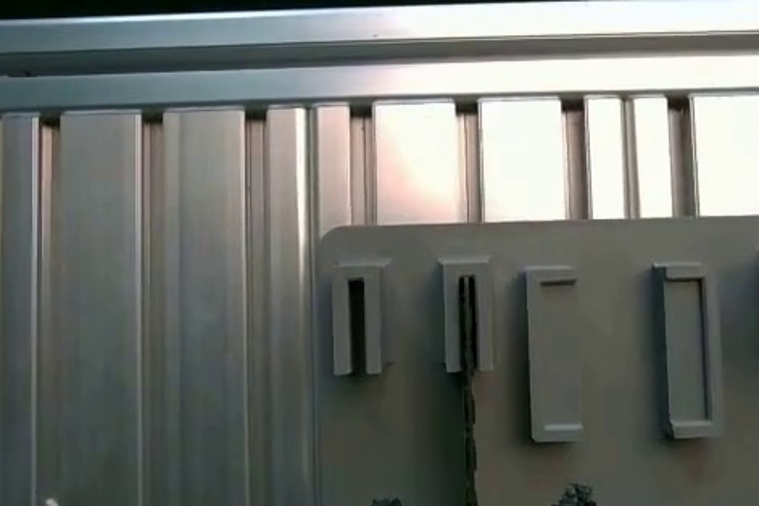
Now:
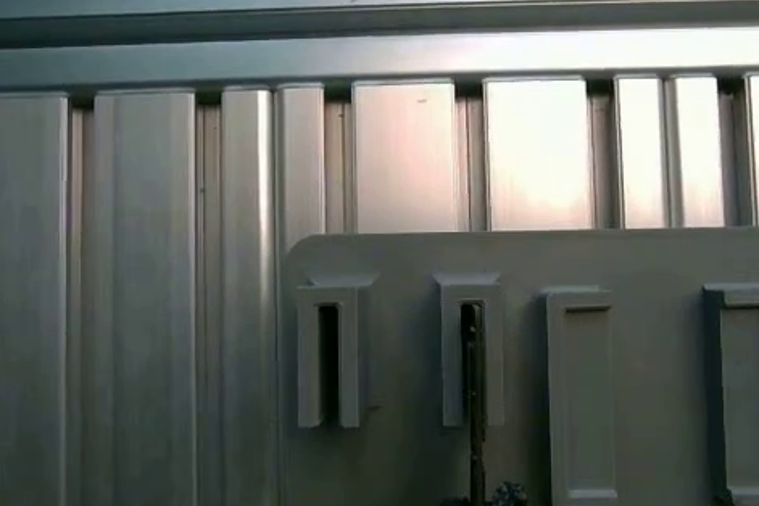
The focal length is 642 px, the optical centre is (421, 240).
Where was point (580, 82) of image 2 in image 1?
[557, 102]
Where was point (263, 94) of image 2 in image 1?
[300, 111]
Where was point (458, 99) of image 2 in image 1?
[458, 114]
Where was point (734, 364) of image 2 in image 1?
[675, 326]
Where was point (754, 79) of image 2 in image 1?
[697, 99]
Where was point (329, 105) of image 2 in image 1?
[353, 120]
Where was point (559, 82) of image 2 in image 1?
[540, 102]
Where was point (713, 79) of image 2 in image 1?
[664, 99]
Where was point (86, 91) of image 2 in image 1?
[155, 108]
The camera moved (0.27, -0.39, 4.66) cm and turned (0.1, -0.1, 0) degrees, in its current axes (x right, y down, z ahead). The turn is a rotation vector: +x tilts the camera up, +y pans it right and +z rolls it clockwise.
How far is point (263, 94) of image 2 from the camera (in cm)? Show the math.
Same point in image 1: (300, 111)
Lens distortion: small
With the camera's turn undone = (300, 111) rotated by (-0.1, 0.1, 0) degrees = (301, 112)
Parallax in x = 301 - 263 = 38 px
Pixels from centre = 301 - 421 = -120 px
Depth = (focal length × move right - pixels from centre × move ahead) / parallax = (642 × 0.27 - (-120) × 4.66) / 38 = (173.34 - (-559.2)) / 38 = 732.54 / 38 = 19.3 cm
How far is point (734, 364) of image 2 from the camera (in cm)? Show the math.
Same point in image 1: (675, 326)
Lens distortion: small
With the camera's turn undone = (675, 326) rotated by (-0.1, 0.1, 0) degrees = (676, 327)
Parallax in x = 676 - 734 = -58 px
Pixels from centre = 676 - 421 = 255 px
Depth = (focal length × move right - pixels from centre × move ahead) / parallax = (642 × 0.27 - 255 × 4.66) / (-58) = (173.34 - 1188.3) / (-58) = -1014.96 / (-58) = 17.5 cm
